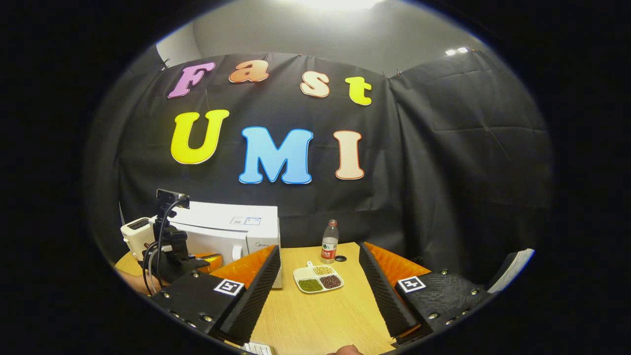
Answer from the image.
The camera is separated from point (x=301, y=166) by 73.3 cm.
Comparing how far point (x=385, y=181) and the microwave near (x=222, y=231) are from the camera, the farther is point (x=385, y=181).
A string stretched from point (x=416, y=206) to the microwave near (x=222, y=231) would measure 86.3 cm.
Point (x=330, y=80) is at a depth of 77.9 cm.
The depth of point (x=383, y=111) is 86.3 cm.
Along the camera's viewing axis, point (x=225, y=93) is 59.6 cm out.
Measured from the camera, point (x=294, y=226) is 71.8 cm away.
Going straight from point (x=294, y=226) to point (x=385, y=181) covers 56.7 cm.
